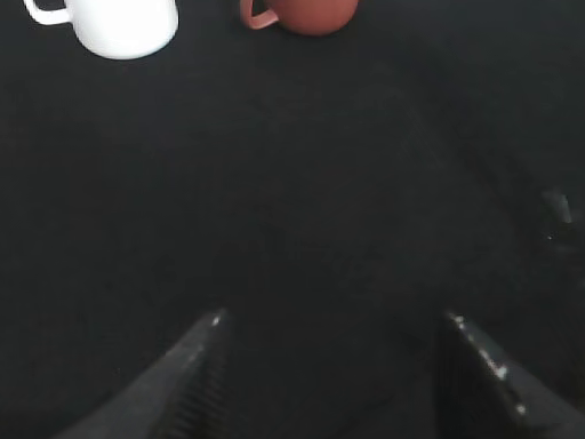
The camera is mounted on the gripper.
Q1. Taking the point at <490, 98> as the closer one, how much farther is the point at <497, 13>? Measure in mm. Use a full sentence.
A1. The point at <497, 13> is farther from the camera than the point at <490, 98> by 69 mm.

Q2. How far from the camera would you say the point at <467, 301> is? Measure in mm. Use a full sentence.
A2. The camera's distance to the point at <467, 301> comes out to 354 mm.

Q3. What's the distance to the point at <393, 377> from the camera position? Measure in mm. Use a full sentence.
A3. Looking through the camera, the point at <393, 377> is about 327 mm away.

Q4. In this picture, how far from the camera is the point at <391, 280>? Measure in mm. Use a full sentence.
A4. The camera depth at the point at <391, 280> is 361 mm.

Q5. Please verify whether the lens is less than 200 mm from the point at <267, 206>. Return a boolean.
A5. False

Q6. What is the distance between the camera and the point at <470, 42>? Measure in mm. Use a full sentence.
A6. From where the picture was taken, the point at <470, 42> is about 498 mm away.

